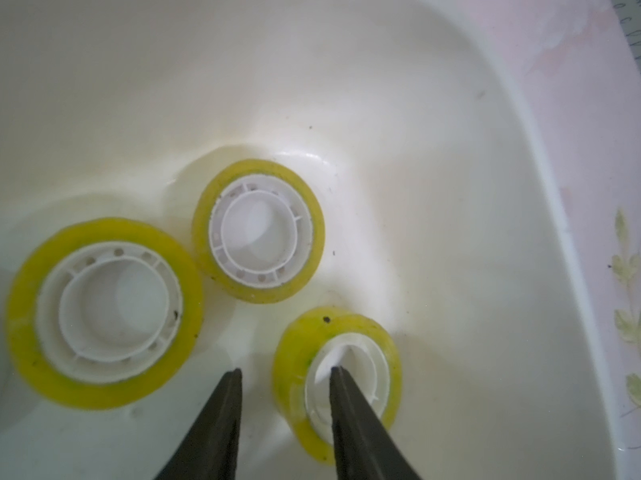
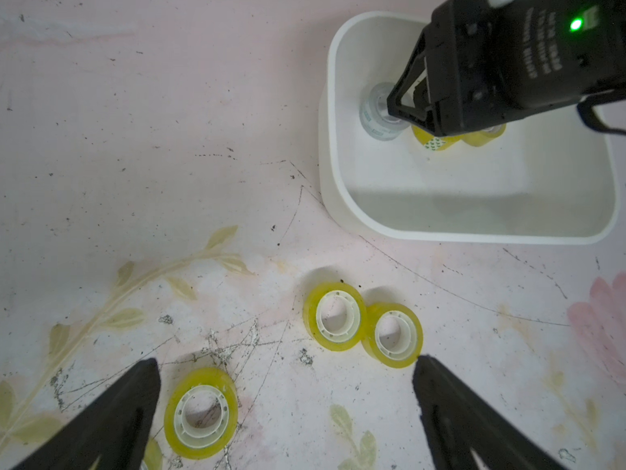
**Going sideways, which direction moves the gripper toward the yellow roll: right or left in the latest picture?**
left

